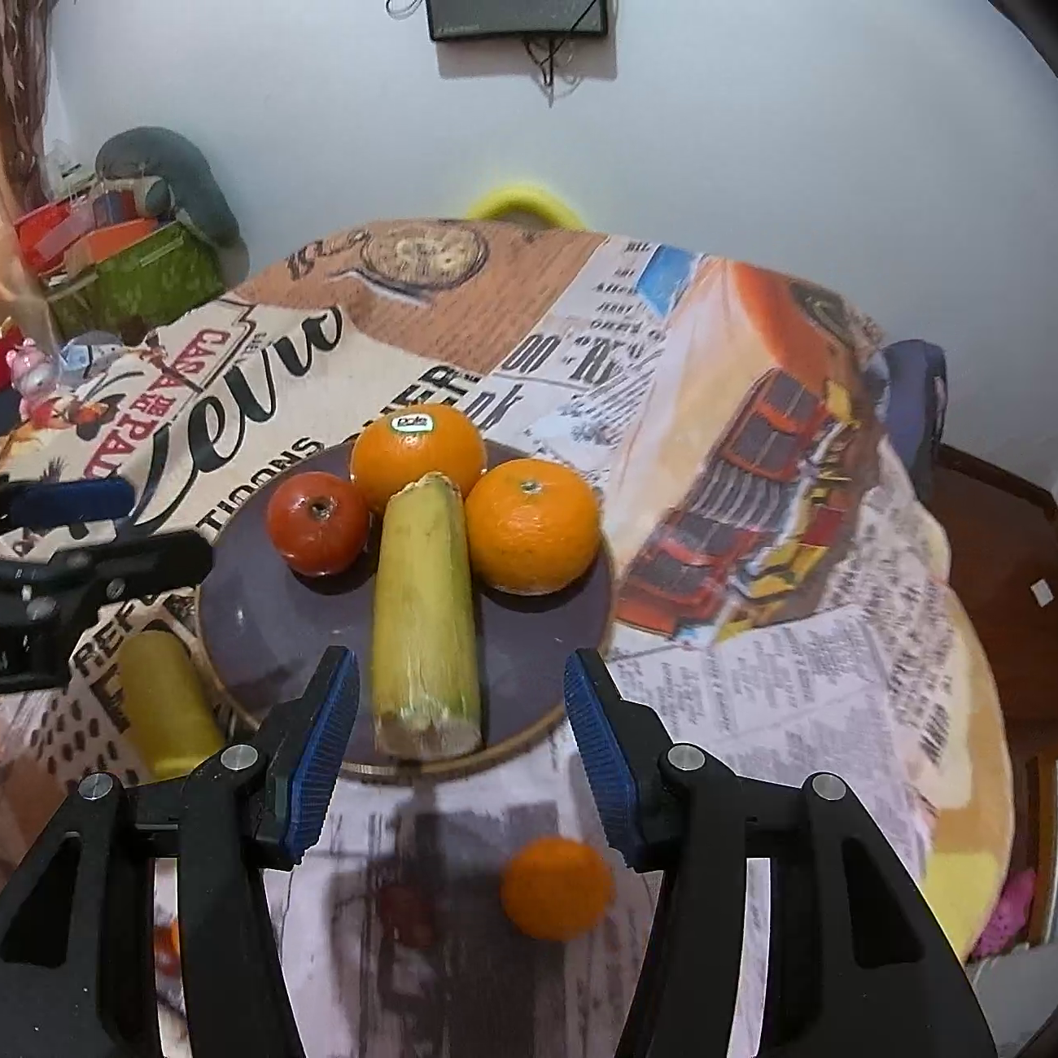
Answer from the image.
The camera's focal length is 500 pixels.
(1) I'm curious how wide the corn cob is.
A: 4 cm
B: 8 cm
Solution: A
(2) Am I right that the red fruit is wider than 10 cm?
A: No
B: Yes
Solution: A
(3) What's the camera depth reading for the corn cob?
A: 9 cm
B: 15 cm
Solution: B
(4) What distance is there between the corn cob at (425,696) and the small orange at (534,516)?
A: 4 cm
B: 9 cm
C: 2 cm
Solution: B
